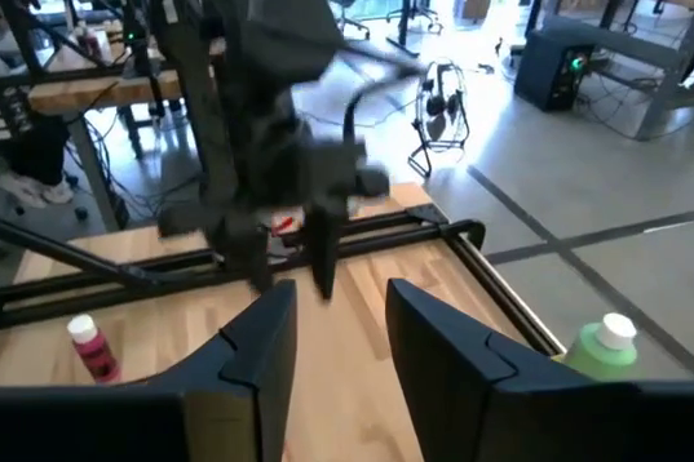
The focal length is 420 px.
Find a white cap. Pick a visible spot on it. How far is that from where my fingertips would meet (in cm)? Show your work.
Where the fingertips would meet: at (351, 299), depth ≈ 10.9 cm
White cap: at (615, 333), depth ≈ 38.5 cm
Forward = object depth - fingertip depth = 38.5 - 10.9 = 27.6 cm
Right of the fingertips ≈ 27.2 cm
Down from the fingertips ≈ 8.0 cm
Straight-line distance = √(forward² + right² + down²) = √(27.6² + 27.2² + 8.0²) = 39.6 cm
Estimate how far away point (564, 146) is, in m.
2.712
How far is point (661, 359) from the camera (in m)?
1.480
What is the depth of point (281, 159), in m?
0.306
